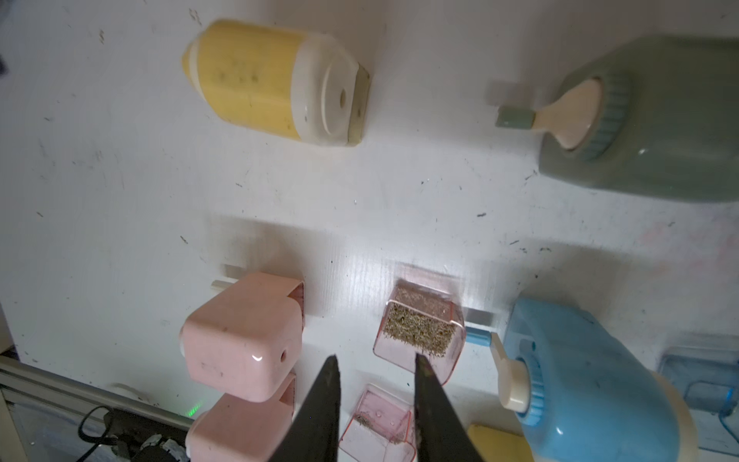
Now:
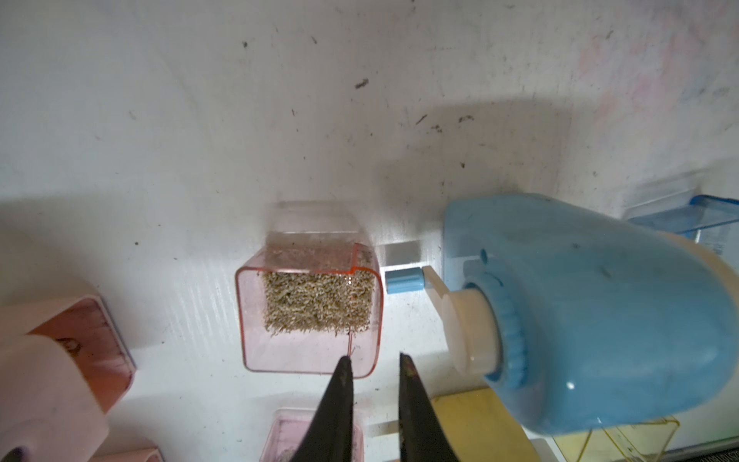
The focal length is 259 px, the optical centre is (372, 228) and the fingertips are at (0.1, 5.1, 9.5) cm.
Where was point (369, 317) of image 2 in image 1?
[445, 349]
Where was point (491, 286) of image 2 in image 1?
[532, 365]
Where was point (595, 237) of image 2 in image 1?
[602, 363]
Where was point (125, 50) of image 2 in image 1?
[361, 172]
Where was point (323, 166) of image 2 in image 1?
[444, 252]
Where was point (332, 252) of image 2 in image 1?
[435, 302]
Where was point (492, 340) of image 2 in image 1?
[526, 395]
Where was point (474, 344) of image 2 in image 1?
[514, 392]
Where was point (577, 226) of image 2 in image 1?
[597, 350]
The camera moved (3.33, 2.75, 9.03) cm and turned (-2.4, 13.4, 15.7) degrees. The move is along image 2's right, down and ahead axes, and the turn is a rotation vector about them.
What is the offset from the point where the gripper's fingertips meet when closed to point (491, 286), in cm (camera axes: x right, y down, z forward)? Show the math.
In image 1: (532, 365)
Lens distortion: small, but non-square pixels can throw off triangulation
Depth by eye: about 8.2 cm
Right of the camera = (x - centre x) * depth / focal length = (491 - 372) * 8.2 / 259 = 3.8 cm
Down from the camera = (y - centre y) * depth / focal length = (286 - 228) * 8.2 / 259 = 1.8 cm
From the fingertips = (right, down, depth) - fingertips = (3.8, 1.8, 8.2) - (0.1, 5.1, 9.5) = (3.7, -3.3, -1.3) cm
Between the fingers? no
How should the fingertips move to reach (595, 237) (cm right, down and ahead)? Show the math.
In image 1: (602, 363)
Lens distortion: small
Without the rotation = (602, 363) rotated by (2.4, -13.4, -15.7) degrees = (529, 282)
Parallax in x = 529 - 595 = -66 px
Pixels from centre = 529 - 372 = 157 px
Depth = (focal length * move right - pixels from centre * move ahead) / parallax = (259 * 3.33 - 157 * 9.03) / (-66) = (862.47 - 1417.71) / (-66) = -555.24 / (-66) = 8.4 cm
Right of the camera = (x - centre x) * depth / focal length = (595 - 372) * 8.4 / 259 = 7.2 cm
Down from the camera = (y - centre y) * depth / focal length = (237 - 228) * 8.4 / 259 = 0.3 cm
From the fingertips = (right, down, depth) - fingertips = (7.2, 0.3, 8.4) - (0.1, 5.1, 9.5) = (7.1, -4.8, -1.1) cm
Between the fingers? no
